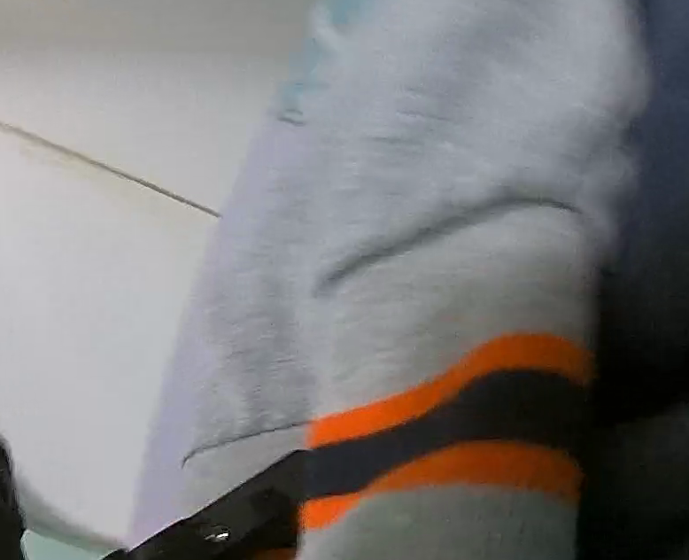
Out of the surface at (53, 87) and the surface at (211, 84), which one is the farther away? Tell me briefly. It would be the surface at (211, 84).
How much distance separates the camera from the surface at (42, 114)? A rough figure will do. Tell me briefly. Around 20in.
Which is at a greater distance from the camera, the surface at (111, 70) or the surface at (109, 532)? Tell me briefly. The surface at (111, 70) is deeper.
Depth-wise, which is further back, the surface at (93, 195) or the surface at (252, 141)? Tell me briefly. The surface at (252, 141) is further.
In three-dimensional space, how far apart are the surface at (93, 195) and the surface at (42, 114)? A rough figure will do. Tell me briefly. The distance is about 5in.
